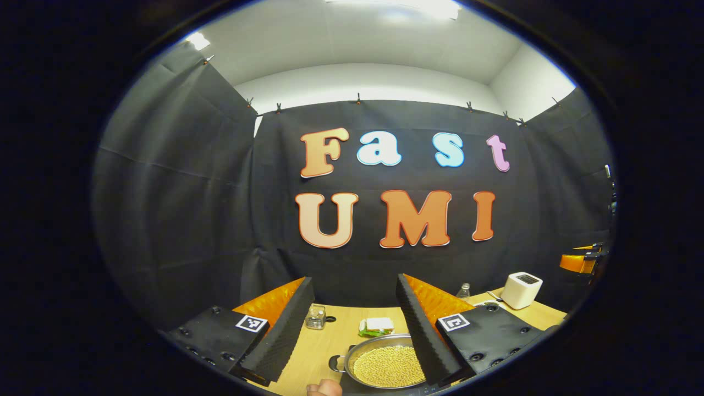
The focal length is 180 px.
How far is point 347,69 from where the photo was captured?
1131 mm

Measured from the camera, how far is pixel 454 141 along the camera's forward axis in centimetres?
83.0

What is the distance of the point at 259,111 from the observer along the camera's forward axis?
0.940m

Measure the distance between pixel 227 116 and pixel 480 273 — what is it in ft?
5.377

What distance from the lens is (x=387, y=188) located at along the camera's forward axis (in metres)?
0.833

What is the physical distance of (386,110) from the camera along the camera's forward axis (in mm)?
897

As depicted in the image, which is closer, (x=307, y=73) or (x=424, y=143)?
(x=424, y=143)

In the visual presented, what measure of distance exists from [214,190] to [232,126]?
1.250 feet

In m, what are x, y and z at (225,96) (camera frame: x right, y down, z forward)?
(-0.622, -0.591, 0.543)

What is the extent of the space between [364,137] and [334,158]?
21.1 centimetres

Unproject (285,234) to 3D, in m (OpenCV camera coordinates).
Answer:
(-0.350, 0.196, 0.867)

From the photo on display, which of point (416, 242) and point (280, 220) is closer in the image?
point (416, 242)

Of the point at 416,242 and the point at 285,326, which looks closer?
the point at 285,326

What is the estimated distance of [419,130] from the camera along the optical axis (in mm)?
863

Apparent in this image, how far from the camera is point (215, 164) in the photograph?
55.5 centimetres

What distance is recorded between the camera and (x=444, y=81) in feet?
3.626

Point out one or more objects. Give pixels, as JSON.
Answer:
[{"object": "clear glass jar", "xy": [315, 317]}, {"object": "silver pot", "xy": [379, 359]}]

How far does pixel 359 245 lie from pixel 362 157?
49.2cm
